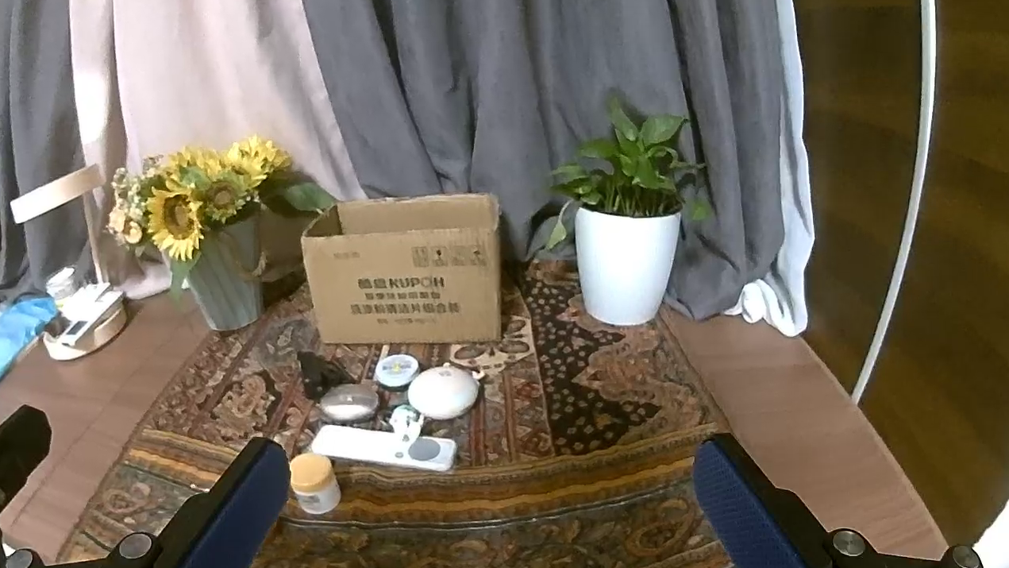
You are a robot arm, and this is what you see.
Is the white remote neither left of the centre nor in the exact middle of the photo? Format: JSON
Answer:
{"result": "no"}
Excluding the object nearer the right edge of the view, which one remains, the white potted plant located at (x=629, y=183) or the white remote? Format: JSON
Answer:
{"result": "the white remote"}
